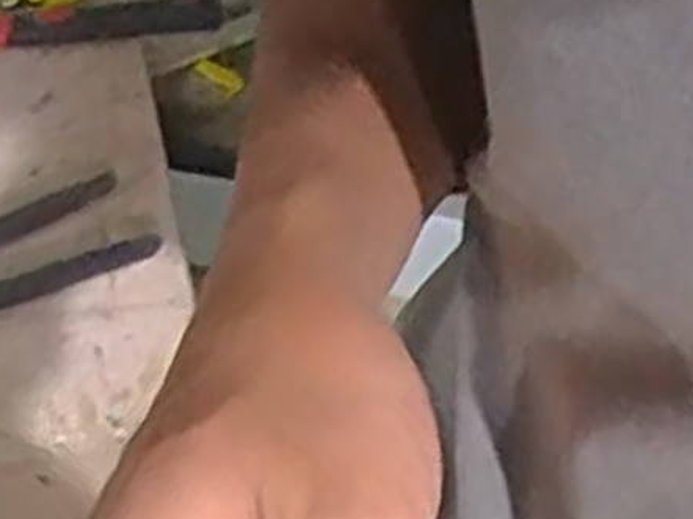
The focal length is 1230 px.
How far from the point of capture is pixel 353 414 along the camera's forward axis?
0.740ft

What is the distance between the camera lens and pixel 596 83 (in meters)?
0.26

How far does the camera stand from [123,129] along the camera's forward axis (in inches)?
28.32

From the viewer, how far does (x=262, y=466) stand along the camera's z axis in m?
0.22

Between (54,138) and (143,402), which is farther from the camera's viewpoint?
(54,138)

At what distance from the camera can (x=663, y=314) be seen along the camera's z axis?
0.27 meters

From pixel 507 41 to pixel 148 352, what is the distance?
39.7 cm

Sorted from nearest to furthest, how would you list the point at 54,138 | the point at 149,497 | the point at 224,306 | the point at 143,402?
the point at 149,497 → the point at 224,306 → the point at 143,402 → the point at 54,138

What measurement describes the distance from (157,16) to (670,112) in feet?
1.92

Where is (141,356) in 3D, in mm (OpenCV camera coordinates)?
(-107, 51, 636)

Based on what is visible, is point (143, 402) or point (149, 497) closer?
point (149, 497)

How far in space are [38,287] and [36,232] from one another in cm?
3.6

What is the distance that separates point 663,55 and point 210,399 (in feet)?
0.35

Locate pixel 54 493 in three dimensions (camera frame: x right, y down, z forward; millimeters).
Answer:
(-141, 113, 585)

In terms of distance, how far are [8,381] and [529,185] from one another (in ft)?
1.31

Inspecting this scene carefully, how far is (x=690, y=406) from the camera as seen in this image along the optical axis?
0.920 feet

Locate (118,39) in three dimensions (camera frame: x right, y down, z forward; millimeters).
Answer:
(-144, -139, 767)

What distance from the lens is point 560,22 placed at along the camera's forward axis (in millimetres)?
259

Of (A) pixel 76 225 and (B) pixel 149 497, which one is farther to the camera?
(A) pixel 76 225

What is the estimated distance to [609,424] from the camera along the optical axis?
1.008ft

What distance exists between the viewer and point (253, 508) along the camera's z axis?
0.22 meters

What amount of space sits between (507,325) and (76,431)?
0.31m

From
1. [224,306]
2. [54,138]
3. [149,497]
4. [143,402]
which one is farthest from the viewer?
[54,138]
